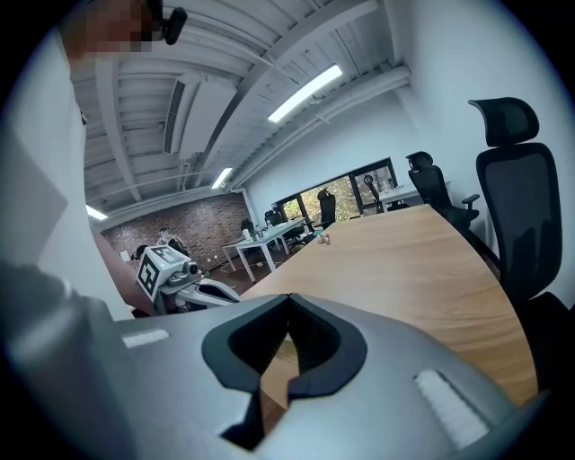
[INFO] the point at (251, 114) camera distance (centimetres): 206.6
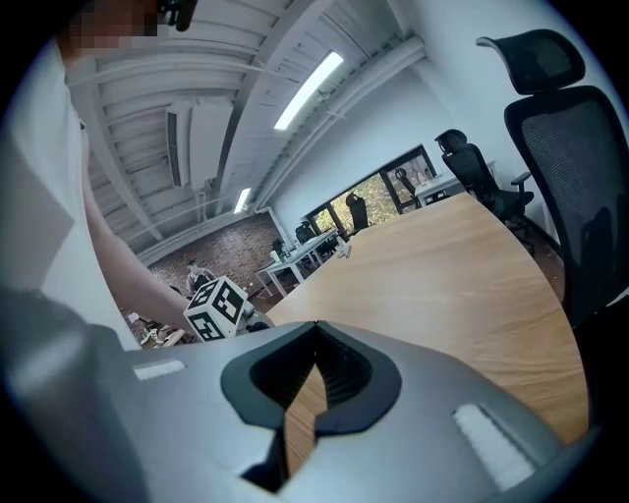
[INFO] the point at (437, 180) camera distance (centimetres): 153.3
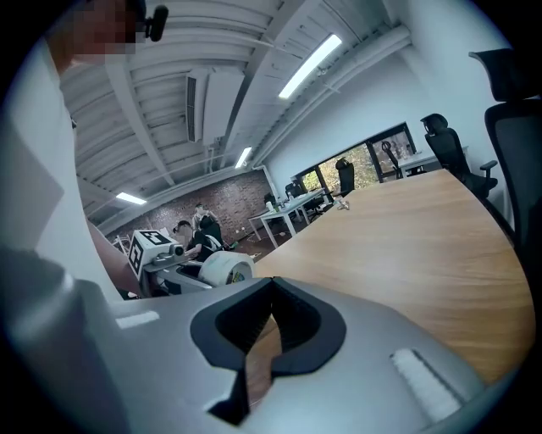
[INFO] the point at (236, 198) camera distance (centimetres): 482.7
